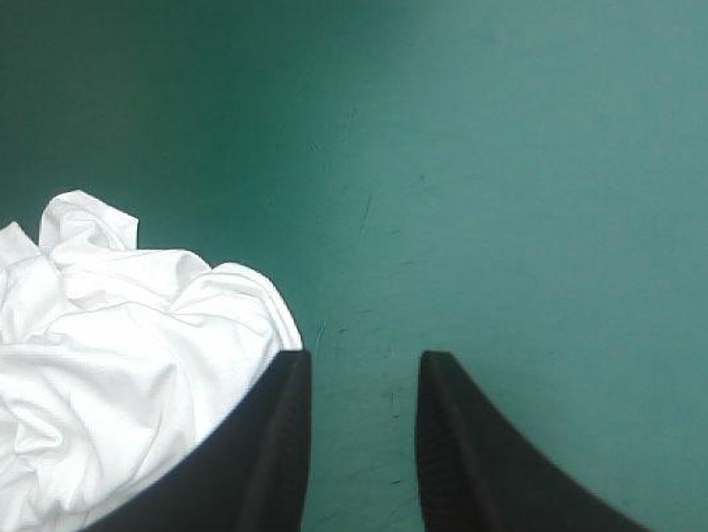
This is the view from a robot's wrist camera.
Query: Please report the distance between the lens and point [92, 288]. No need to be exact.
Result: ~42 cm
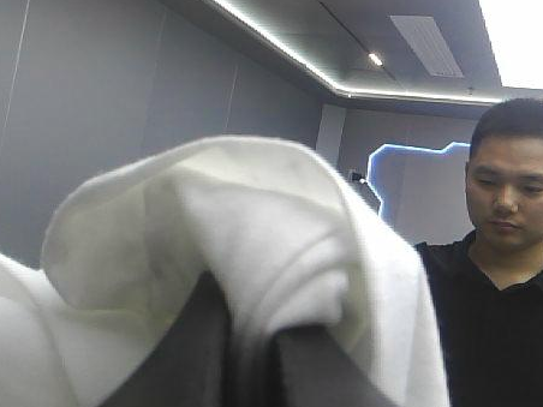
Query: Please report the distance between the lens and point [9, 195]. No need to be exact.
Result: ~272 cm
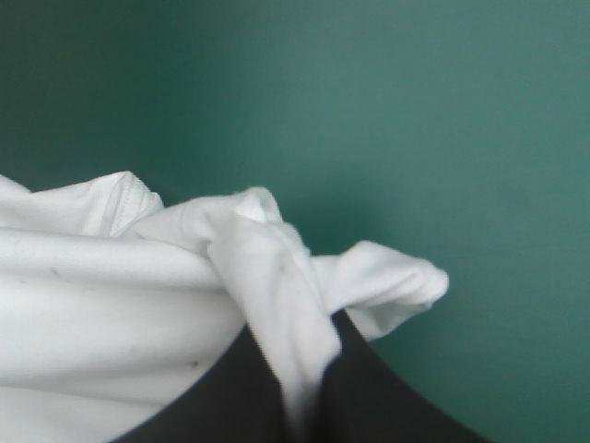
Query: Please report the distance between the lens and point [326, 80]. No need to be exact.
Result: ~20 cm
